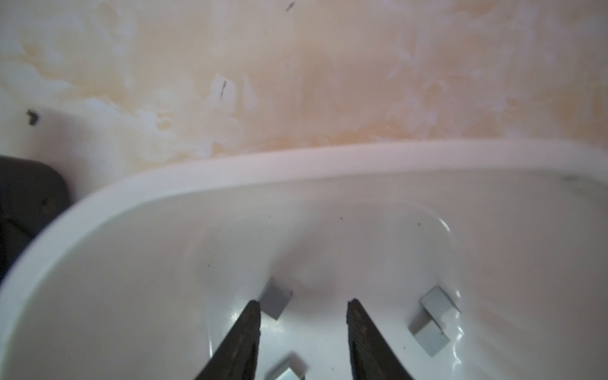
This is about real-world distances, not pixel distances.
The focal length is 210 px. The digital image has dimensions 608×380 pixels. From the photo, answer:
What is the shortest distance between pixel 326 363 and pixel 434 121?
129 mm

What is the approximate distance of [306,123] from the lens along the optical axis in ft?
0.345

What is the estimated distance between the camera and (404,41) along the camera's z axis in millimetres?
105

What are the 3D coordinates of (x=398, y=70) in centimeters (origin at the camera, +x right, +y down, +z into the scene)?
(4.8, -5.6, 10.5)

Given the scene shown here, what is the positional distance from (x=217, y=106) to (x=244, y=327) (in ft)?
0.296

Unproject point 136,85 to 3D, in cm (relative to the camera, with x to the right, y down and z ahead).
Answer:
(-7.8, -4.7, 10.0)

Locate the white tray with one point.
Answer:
[296,161]

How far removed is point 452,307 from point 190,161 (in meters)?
0.148

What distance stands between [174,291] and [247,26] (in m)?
0.125

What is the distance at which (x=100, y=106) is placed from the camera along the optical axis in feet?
0.328

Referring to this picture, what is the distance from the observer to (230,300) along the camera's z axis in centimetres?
10.5

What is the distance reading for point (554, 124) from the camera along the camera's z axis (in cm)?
11.1

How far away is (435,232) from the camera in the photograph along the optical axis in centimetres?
10.6

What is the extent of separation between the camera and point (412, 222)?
4.15 inches

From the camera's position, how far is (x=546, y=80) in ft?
0.358
